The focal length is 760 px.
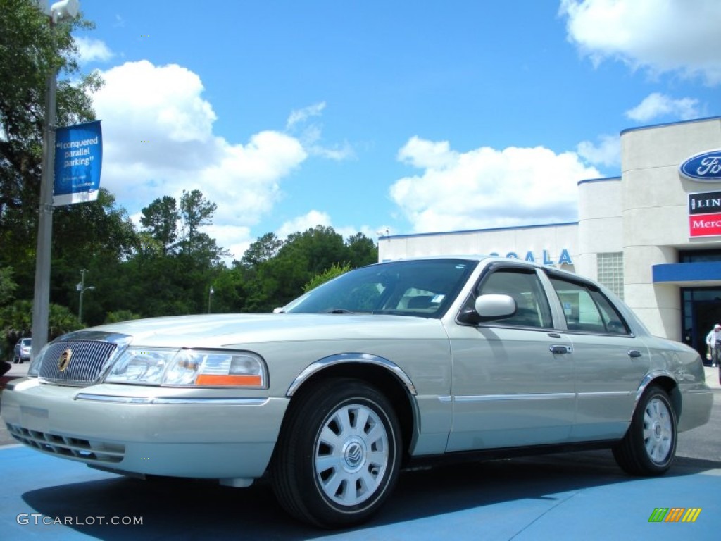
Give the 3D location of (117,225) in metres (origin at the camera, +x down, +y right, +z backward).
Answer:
(-1.04, -5.68, -17.66)

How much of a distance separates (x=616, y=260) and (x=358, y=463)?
95.5 ft

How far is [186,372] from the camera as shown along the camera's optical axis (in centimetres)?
358

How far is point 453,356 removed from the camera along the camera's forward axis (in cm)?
448

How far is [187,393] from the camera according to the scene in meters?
3.52

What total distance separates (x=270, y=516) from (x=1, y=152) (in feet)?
49.3

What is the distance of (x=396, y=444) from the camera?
4.16 metres

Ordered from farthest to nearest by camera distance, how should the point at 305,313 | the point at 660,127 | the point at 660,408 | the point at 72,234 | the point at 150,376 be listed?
the point at 660,127 > the point at 72,234 > the point at 660,408 > the point at 305,313 > the point at 150,376

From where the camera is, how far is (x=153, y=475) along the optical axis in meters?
3.57

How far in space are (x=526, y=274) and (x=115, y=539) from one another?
3298mm

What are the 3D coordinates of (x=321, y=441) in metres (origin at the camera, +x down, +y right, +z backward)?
(0.87, -0.20, -3.83)

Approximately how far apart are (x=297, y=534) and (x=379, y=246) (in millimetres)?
35356

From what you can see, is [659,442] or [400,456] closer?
[400,456]

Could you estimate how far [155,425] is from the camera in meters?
3.43

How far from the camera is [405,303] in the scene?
5.01 m

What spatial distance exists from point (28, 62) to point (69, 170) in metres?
2.59

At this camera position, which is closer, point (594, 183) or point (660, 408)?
point (660, 408)

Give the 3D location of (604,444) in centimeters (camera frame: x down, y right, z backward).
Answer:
(130, 182, -565)

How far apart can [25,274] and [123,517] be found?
72287mm

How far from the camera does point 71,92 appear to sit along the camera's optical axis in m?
17.2

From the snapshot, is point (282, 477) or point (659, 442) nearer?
point (282, 477)

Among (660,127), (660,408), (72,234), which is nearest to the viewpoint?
(660,408)

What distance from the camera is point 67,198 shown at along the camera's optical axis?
13133 mm
